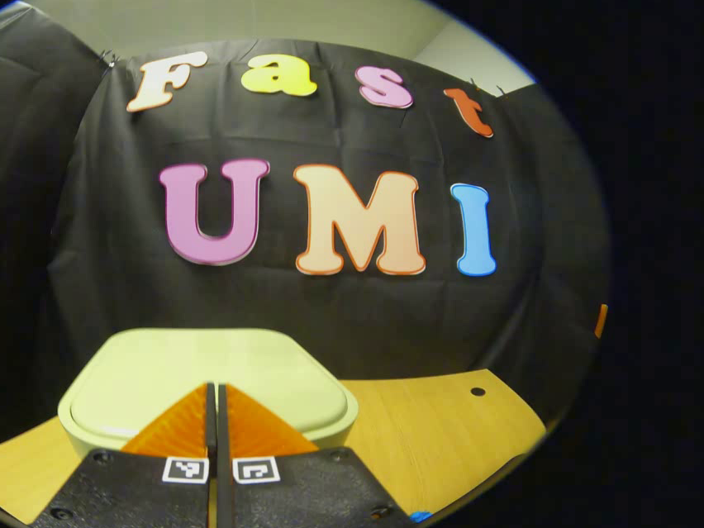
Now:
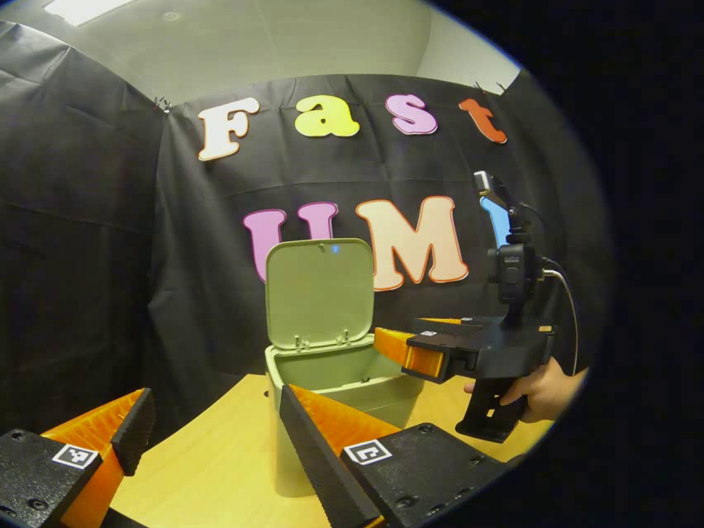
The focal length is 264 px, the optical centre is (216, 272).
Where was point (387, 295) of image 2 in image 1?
[321, 281]
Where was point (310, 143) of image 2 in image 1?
[253, 98]
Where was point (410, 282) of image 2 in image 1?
[351, 268]
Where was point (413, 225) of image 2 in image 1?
[364, 201]
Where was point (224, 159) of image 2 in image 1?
[153, 110]
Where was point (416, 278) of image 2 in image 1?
[360, 265]
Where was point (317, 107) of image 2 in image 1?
[272, 64]
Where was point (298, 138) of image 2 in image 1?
[241, 92]
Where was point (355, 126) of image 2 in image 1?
[312, 87]
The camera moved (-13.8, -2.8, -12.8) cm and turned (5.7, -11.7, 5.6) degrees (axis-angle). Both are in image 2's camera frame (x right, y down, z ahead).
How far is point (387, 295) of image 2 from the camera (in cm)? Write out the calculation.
Match in image 1: (321, 281)
Lens distortion: too large to triangulate
Depth by eye ≈ 65.6 cm
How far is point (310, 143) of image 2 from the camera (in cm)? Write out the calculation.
Match in image 1: (253, 98)
Lens distortion: too large to triangulate
Depth by eye ≈ 74.4 cm
